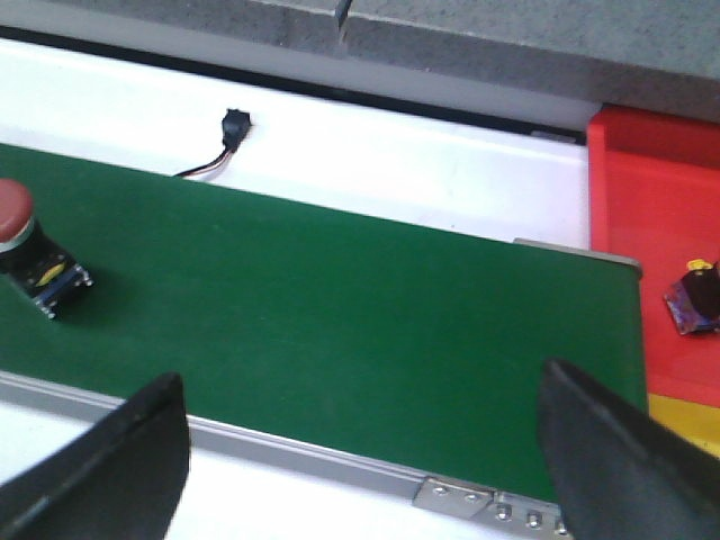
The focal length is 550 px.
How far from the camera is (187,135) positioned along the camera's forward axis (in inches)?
18.85

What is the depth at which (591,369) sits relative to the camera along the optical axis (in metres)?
0.300

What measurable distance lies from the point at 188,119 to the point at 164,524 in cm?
44.3

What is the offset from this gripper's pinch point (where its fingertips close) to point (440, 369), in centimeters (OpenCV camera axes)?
(4.1, 2.8, 18.1)

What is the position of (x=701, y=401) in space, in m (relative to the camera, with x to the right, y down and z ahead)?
(0.200, 0.085, 0.330)

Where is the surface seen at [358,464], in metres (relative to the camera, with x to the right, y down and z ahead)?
(-0.003, 0.102, 0.275)

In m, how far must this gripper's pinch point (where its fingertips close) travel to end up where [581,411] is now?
0.043

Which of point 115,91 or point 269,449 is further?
point 115,91

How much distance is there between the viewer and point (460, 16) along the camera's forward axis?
432mm

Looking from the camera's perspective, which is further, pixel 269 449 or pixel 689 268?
pixel 689 268

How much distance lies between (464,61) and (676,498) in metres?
0.415

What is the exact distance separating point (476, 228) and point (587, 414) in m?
0.346

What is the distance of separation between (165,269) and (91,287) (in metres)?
0.041

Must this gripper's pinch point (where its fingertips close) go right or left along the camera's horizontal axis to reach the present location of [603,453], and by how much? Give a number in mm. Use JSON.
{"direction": "right", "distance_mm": 37}

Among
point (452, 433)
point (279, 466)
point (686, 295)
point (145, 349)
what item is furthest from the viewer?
point (686, 295)

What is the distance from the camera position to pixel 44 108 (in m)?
0.493

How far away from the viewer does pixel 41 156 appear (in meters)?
0.370

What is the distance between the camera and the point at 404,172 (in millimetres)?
463

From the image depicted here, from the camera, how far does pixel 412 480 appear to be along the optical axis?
0.277 meters

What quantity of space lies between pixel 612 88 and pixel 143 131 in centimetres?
38.6

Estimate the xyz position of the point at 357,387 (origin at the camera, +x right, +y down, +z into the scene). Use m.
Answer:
(-0.003, 0.068, 0.292)

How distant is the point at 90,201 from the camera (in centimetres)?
35.1

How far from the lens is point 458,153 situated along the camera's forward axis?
47.7cm

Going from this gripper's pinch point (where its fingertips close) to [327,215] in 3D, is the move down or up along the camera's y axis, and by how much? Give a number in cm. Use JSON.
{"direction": "up", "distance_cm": 5.9}

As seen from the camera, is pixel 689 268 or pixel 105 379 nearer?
pixel 105 379

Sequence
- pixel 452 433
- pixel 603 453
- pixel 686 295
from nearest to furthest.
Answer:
1. pixel 603 453
2. pixel 452 433
3. pixel 686 295

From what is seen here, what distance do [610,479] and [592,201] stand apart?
358 millimetres
